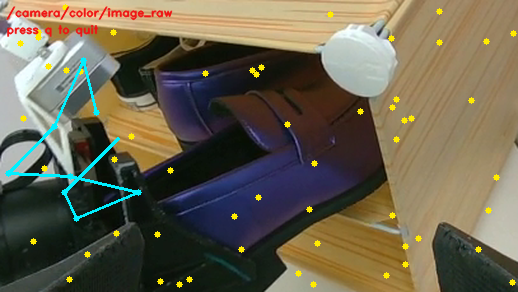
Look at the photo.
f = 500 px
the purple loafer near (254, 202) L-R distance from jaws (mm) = left: 20
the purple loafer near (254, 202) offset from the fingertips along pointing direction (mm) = 107
